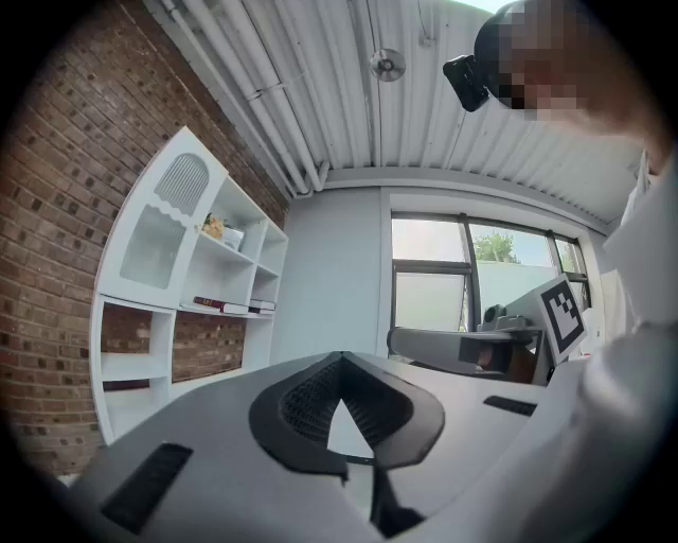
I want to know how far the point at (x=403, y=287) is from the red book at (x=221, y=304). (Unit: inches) 63 in.
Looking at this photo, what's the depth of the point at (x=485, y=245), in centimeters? 161 cm.
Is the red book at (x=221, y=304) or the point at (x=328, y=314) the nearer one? The red book at (x=221, y=304).
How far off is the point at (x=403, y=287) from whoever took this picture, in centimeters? 166 cm.
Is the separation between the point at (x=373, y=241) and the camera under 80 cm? Nope.
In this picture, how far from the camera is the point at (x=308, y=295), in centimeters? 141 cm.
